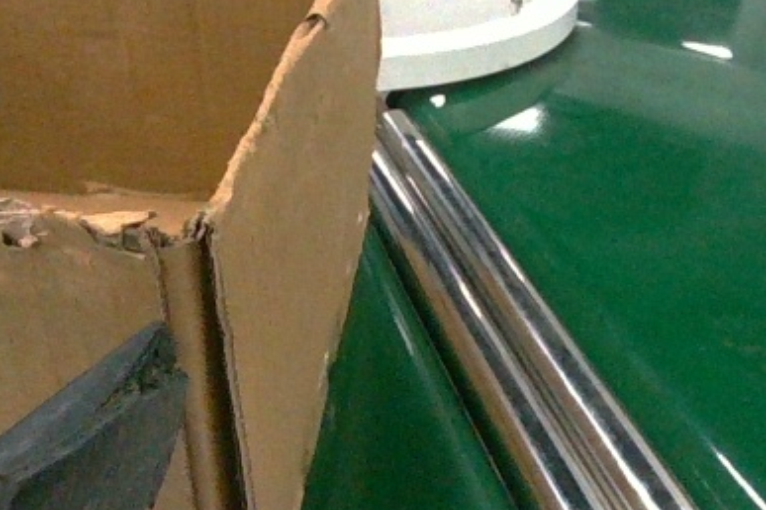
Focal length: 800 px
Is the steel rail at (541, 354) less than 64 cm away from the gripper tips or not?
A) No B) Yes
B
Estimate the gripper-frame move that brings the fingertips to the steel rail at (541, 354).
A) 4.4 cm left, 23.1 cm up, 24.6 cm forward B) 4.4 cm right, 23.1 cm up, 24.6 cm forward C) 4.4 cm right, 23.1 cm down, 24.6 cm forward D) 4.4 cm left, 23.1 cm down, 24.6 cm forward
C
